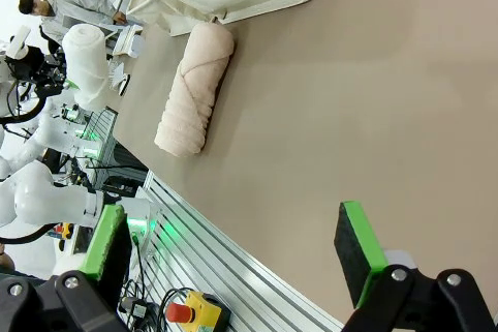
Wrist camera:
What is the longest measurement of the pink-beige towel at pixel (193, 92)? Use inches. 8.5 in
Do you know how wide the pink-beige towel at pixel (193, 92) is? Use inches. 2.9 in
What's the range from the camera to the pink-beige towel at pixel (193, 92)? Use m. 0.569 m
